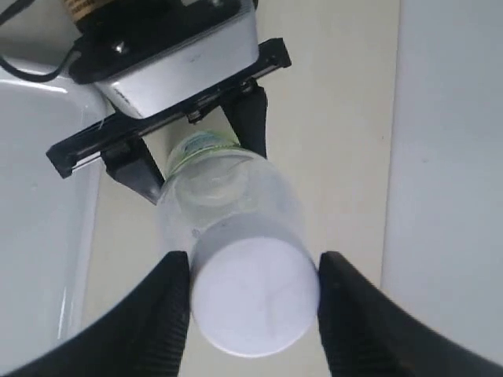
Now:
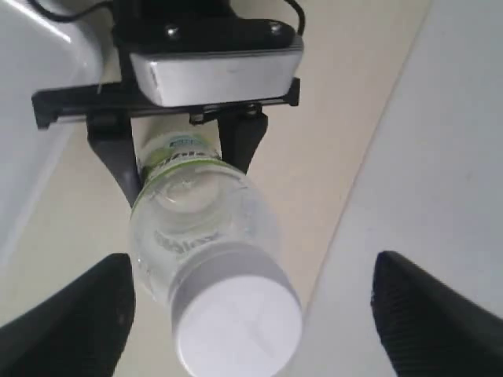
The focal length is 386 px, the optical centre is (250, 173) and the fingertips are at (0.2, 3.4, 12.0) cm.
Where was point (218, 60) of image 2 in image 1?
[172, 55]
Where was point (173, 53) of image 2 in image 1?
[130, 66]
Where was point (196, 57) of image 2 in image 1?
[151, 61]
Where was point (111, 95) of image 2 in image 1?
[112, 125]
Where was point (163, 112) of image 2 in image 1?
[166, 122]
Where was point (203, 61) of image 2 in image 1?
[158, 62]
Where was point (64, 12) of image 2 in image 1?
[51, 69]
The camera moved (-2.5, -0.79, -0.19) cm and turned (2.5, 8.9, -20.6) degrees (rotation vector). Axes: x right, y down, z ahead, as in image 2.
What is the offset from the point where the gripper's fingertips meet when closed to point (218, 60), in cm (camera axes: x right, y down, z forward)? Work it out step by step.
Match in image 1: (172, 55)
Lens distortion: small
With the camera's turn undone = (172, 55) rotated by (-2.5, -8.9, 20.6) degrees = (156, 38)
Parallax in x = 156 − 218 = -62 px
Pixels from centre = 156 − 250 = -94 px
Depth = (focal length × move right − pixels from centre × move ahead) ÷ parallax = (386 × (-2.5) − (-94) × (-0.19)) ÷ (-62) = (-965 − 17.86) ÷ (-62) = -982.86 ÷ (-62) = 15.9 cm
Right of the camera = (x − centre x) × depth ÷ focal length = (218 − 250) × 15.9 ÷ 386 = -1.3 cm
Down from the camera = (y − centre y) × depth ÷ focal length = (60 − 173) × 15.9 ÷ 386 = -4.7 cm
Offset = (right, down, depth) − fingertips = (-1.3, -4.7, 15.9) − (0.2, 3.4, 12.0) = (-1.5, -8.1, 3.9) cm
Between the fingers? no
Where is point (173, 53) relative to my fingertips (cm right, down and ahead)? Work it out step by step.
Match in image 1: (130, 66)
Lens distortion: small
With the camera's turn undone = (130, 66) rotated by (-2.5, -8.9, 20.6) degrees = (109, 31)
Parallax in x = 109 − 173 = -64 px
Pixels from centre = 109 − 250 = -141 px
Depth = (focal length × move right − pixels from centre × move ahead) ÷ parallax = (386 × (-2.5) − (-141) × (-0.19)) ÷ (-64) = (-965 − 26.79) ÷ (-64) = -991.79 ÷ (-64) = 15.5 cm
Right of the camera = (x − centre x) × depth ÷ focal length = (173 − 250) × 15.5 ÷ 386 = -3.1 cm
Down from the camera = (y − centre y) × depth ÷ focal length = (53 − 173) × 15.5 ÷ 386 = -4.8 cm
Offset = (right, down, depth) − fingertips = (-3.1, -4.8, 15.5) − (0.2, 3.4, 12.0) = (-3.3, -8.2, 3.5) cm
Between the fingers? no
